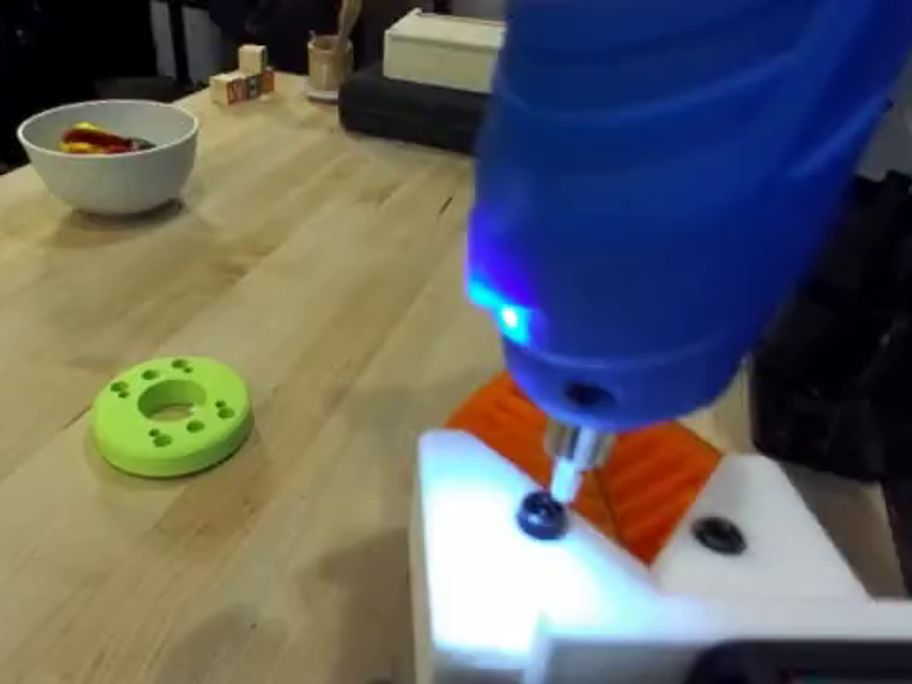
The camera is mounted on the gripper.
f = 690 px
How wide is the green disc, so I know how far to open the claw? 8.6 cm.
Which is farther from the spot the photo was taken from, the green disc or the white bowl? The white bowl.
